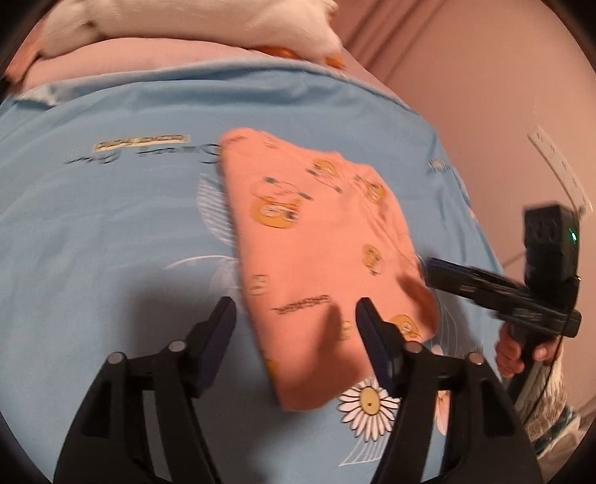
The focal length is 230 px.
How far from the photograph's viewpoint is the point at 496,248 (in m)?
0.74

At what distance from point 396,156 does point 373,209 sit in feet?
0.77

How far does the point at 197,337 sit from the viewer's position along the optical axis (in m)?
0.08

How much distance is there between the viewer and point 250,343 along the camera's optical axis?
13.5 cm

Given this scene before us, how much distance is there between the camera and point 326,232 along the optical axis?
0.575ft

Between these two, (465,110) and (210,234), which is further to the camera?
(465,110)

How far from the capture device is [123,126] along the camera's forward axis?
171 millimetres

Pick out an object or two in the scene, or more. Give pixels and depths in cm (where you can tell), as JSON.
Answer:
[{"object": "blue bedsheet", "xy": [111, 238], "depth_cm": 12.3}, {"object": "small orange garment", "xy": [319, 253], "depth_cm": 16.4}, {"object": "white power strip", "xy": [558, 168]}, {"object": "pink blanket", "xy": [149, 60]}]

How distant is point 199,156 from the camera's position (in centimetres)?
19.7

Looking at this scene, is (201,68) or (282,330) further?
(201,68)

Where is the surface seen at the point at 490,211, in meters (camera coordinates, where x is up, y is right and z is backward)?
(0.144, 0.849, -0.752)

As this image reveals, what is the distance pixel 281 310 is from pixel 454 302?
0.25m

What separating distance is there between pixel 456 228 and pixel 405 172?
0.15 m

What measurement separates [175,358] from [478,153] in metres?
1.20

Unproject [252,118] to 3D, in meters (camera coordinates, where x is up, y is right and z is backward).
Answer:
(0.163, -0.061, -0.262)

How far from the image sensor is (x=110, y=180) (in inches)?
5.61

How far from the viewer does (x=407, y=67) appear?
3.038 feet
